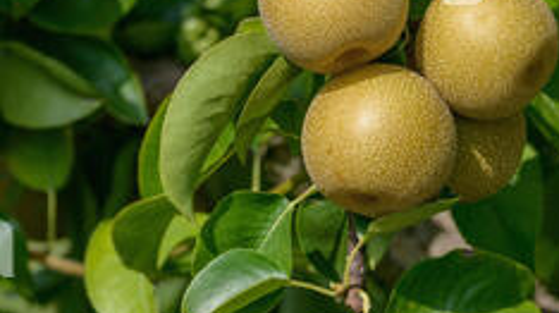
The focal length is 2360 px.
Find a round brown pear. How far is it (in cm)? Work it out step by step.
Position in the image: (378, 139)
Edges: (304, 132), (455, 149)
Size in pixels = sqrt((455 - 304)^2 + (149 - 132)^2) = 152 px
Physical size: about 6.9 cm
Depth = focal length * physical size / size in pixels = 2360 * 6.9 / 152 = 107.1 cm
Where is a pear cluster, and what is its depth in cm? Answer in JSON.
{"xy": [366, 22], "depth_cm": 106.9}
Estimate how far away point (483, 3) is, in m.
1.111
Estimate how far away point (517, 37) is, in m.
1.099
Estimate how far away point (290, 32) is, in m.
1.075
